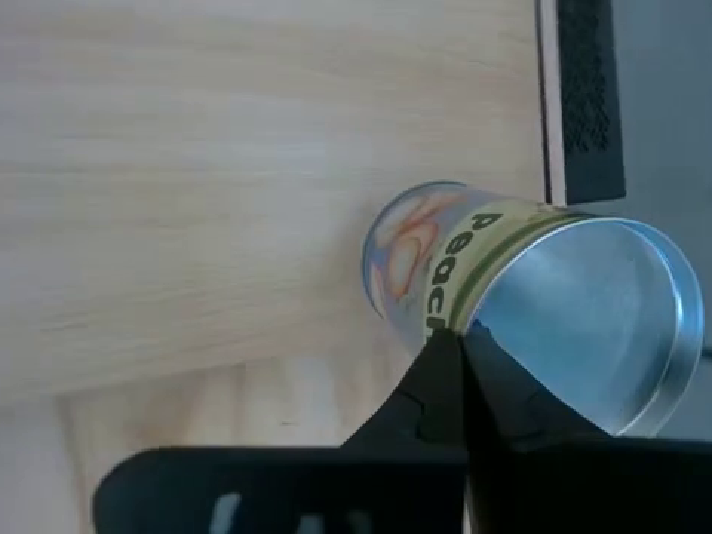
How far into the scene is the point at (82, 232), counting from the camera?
6.9 inches
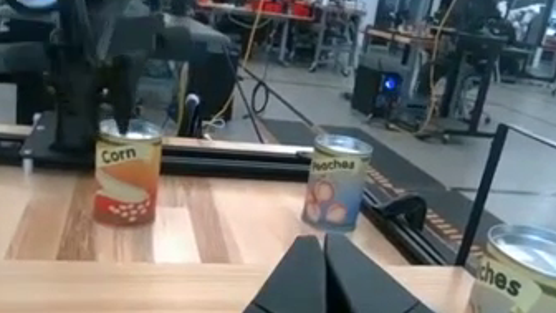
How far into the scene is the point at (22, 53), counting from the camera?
41.0 inches
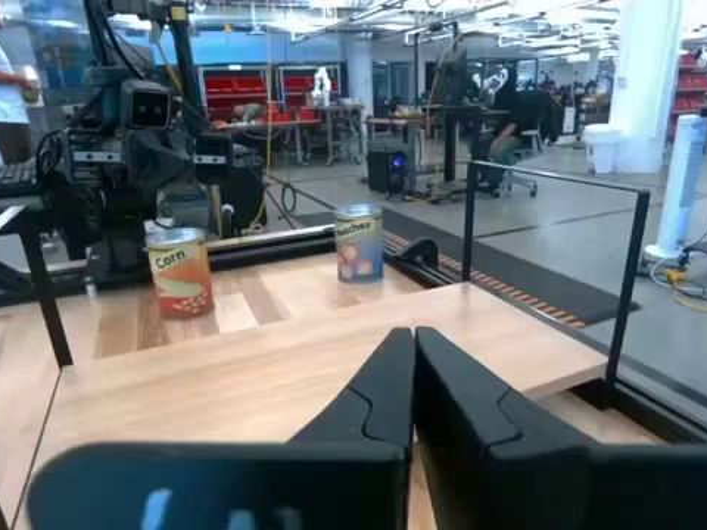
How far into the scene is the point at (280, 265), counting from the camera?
29.7 inches
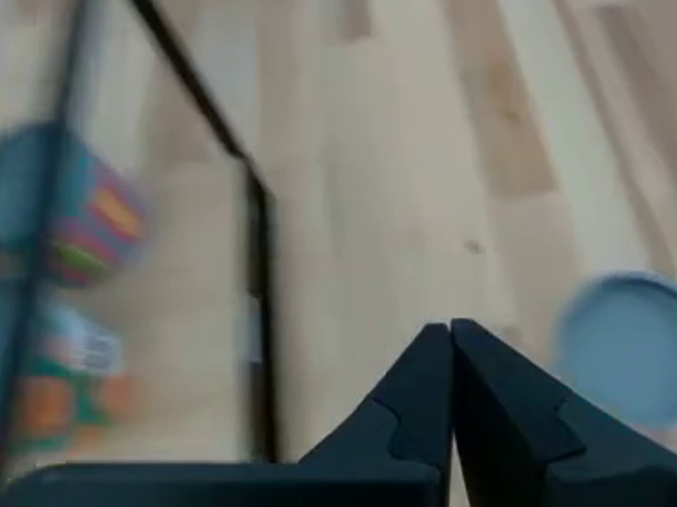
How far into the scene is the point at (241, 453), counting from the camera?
10.3 inches
